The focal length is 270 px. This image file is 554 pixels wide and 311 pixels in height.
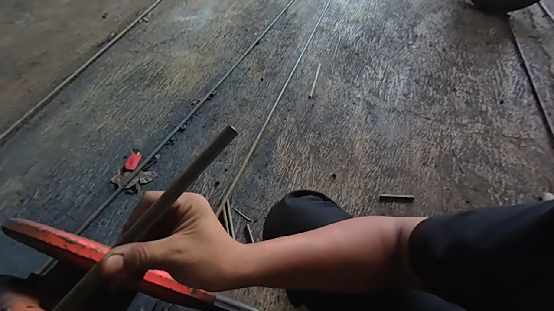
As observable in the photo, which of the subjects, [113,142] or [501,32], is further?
[501,32]

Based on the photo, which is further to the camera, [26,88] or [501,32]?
[501,32]

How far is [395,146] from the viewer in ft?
3.39

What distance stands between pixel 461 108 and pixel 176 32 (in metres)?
1.41

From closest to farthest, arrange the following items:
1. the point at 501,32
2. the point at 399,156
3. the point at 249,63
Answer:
the point at 399,156 → the point at 249,63 → the point at 501,32

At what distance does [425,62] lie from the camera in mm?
1310

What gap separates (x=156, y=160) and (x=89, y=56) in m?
0.76

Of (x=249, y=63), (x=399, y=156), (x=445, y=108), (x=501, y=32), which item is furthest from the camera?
(x=501, y=32)

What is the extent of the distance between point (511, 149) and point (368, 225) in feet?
3.47

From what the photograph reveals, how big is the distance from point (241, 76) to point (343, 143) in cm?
56.3

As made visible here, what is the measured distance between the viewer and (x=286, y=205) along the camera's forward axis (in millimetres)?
424

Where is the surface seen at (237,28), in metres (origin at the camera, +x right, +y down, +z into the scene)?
(-0.212, -0.679, 1.459)

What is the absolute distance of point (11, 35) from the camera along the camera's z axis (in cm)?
138.2

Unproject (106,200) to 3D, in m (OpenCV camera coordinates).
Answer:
(-0.560, 0.148, 0.896)

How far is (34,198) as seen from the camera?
88.8 cm

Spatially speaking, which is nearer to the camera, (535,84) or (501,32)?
(535,84)

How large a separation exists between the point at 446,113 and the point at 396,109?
203 millimetres

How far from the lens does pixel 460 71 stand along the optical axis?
4.235 ft

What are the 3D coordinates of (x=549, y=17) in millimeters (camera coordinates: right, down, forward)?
(1530, -775, 1529)

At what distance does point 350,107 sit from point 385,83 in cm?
23.5

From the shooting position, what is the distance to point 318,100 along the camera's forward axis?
115.3 cm

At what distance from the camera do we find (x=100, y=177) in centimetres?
94.2

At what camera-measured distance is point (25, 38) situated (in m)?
1.38
